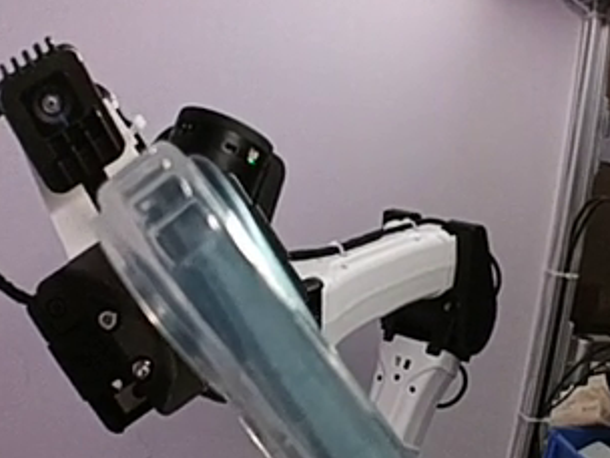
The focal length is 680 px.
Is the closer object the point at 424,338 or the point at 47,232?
the point at 424,338

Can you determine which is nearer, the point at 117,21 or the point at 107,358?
the point at 107,358

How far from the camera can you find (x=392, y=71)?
733 mm

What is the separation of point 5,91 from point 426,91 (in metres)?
0.568

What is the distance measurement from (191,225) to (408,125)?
693mm

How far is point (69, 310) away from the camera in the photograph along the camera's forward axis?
248 mm

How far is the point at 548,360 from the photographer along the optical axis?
767 millimetres

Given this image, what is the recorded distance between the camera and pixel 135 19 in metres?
0.708

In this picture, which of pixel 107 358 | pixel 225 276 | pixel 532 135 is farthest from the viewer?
pixel 532 135

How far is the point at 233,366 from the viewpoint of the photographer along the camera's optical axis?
0.067 m

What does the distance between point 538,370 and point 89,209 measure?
0.648 m

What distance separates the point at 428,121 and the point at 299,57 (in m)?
0.159

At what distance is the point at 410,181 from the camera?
0.747 metres

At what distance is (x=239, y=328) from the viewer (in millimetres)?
67

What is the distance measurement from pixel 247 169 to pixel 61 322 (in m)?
0.136

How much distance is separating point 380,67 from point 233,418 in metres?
0.424

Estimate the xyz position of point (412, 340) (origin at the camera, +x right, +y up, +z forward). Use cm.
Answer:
(9.1, -9.6, 57.9)

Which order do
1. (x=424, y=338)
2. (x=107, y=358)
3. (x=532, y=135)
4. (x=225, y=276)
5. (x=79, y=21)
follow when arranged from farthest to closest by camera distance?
(x=532, y=135)
(x=79, y=21)
(x=424, y=338)
(x=107, y=358)
(x=225, y=276)

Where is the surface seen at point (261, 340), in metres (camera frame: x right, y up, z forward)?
(-0.004, -0.011, 0.067)

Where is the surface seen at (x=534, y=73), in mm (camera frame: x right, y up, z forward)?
(263, 180, 744)

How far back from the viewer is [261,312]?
6.8cm

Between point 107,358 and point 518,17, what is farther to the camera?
point 518,17

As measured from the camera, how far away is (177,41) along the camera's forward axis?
28.11 inches
